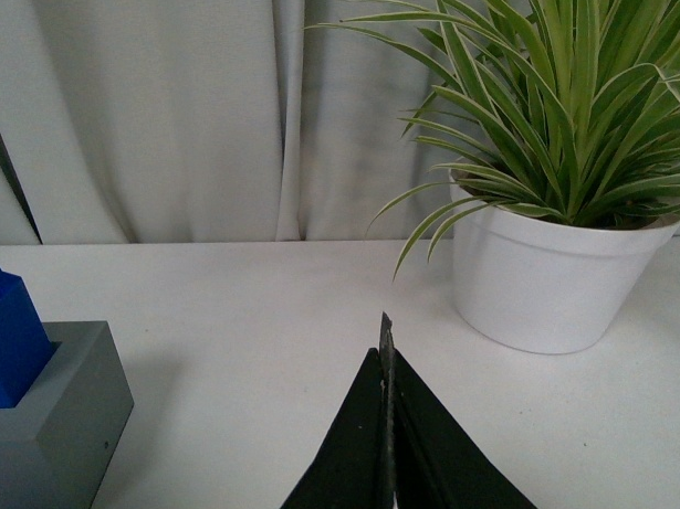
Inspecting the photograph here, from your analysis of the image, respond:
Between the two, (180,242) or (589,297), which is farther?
(180,242)

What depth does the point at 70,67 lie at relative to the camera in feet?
1.404

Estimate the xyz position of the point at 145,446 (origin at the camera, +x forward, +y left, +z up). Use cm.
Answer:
(29.7, 13.3, -13.2)

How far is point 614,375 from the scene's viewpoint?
0.365 meters

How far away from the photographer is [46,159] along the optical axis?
0.473 m

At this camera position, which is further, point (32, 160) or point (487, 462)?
point (32, 160)

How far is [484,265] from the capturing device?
1.201 ft

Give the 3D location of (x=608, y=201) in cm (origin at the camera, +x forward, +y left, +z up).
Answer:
(32.4, -19.8, 3.9)

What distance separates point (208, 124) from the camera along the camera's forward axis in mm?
465

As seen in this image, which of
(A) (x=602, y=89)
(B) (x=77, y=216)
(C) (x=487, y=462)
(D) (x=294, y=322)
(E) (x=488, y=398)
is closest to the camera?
(C) (x=487, y=462)

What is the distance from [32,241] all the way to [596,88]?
0.621m

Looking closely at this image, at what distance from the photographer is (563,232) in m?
0.304

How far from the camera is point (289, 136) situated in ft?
1.520

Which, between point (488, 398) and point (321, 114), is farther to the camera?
point (321, 114)

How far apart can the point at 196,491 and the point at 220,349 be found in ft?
0.442

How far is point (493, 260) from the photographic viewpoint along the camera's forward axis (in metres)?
0.355

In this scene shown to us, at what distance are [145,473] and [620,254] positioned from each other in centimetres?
35.7

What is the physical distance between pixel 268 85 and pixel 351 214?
18.5 cm

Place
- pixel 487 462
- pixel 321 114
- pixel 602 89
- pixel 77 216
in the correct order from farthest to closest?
pixel 77 216
pixel 321 114
pixel 602 89
pixel 487 462

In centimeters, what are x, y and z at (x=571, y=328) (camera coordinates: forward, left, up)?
(36.5, -19.2, -6.2)

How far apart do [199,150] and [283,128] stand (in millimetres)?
98

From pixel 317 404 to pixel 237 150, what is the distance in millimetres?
289

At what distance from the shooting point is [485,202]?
0.330m
